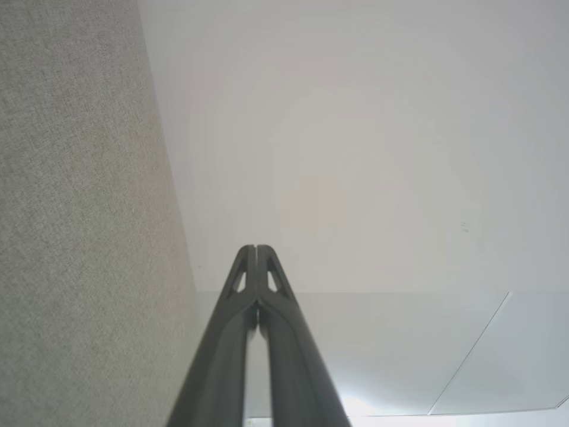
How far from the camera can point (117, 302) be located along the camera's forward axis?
233 mm

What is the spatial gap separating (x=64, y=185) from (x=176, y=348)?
300 millimetres

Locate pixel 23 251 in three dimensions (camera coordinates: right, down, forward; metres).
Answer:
(-0.140, 0.021, 0.142)

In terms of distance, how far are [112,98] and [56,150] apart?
0.285ft

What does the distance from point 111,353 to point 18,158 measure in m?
0.166

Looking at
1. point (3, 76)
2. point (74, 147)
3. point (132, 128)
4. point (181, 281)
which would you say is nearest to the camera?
point (3, 76)

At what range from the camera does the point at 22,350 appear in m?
0.141

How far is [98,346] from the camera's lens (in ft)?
0.672

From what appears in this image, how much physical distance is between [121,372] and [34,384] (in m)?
0.099

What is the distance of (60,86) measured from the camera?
16.9 centimetres

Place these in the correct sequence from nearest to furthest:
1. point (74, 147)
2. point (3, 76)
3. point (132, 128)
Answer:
point (3, 76), point (74, 147), point (132, 128)

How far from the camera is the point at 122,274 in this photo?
247 mm

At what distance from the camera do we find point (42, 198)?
156 millimetres

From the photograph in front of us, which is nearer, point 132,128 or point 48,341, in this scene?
point 48,341

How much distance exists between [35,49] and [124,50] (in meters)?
0.125

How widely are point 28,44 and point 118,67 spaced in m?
0.106

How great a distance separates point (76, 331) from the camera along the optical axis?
0.596 feet

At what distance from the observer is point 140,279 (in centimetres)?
28.2

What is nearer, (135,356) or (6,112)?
(6,112)

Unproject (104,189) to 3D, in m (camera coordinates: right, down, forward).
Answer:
(-0.142, -0.019, 0.217)

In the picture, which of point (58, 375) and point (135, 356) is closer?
point (58, 375)

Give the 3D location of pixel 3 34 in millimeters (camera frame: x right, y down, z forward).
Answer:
(-144, -92, 129)

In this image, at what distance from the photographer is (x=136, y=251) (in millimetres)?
275
